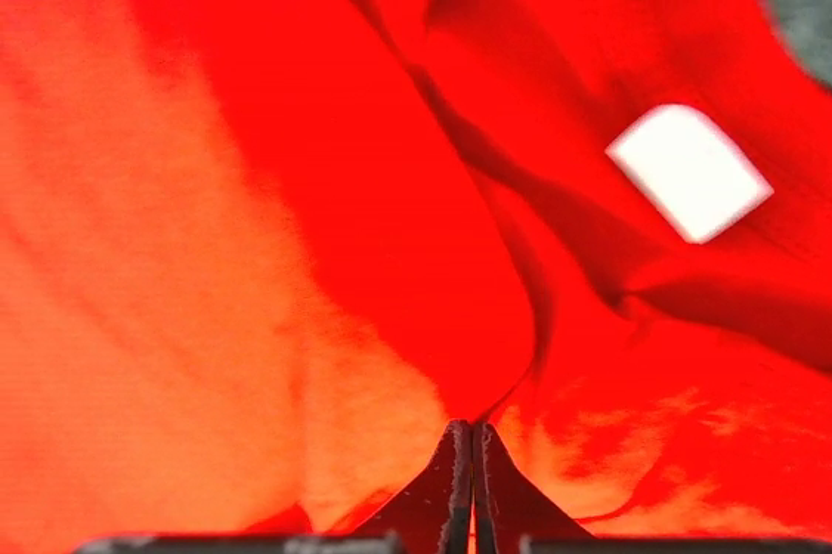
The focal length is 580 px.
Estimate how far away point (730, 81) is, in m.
0.11
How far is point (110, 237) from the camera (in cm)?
17.5
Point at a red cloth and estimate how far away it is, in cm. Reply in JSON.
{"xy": [311, 231], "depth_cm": 14.9}
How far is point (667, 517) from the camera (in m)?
0.17
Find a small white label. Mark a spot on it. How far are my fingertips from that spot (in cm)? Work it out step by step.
Where the fingertips would meet: pixel (472, 435), depth ≈ 14.9 cm
Small white label: pixel (698, 176), depth ≈ 11.0 cm
Forward = object depth − fingertip depth = 11.0 − 14.9 = -3.9 cm
Right of the fingertips ≈ 4.4 cm
Down from the fingertips ≈ -5.4 cm
Distance = √(forward² + right² + down²) = √((-3.9)² + 4.4² + (-5.4)²) = 8.0 cm
